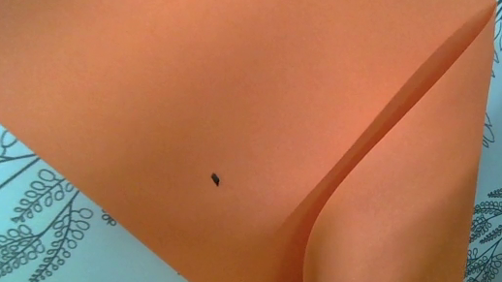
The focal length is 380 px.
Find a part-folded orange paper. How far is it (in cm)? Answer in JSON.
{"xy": [269, 109], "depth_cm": 8.1}
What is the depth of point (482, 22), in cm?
9.3
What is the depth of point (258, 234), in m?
0.085
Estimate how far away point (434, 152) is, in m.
0.093
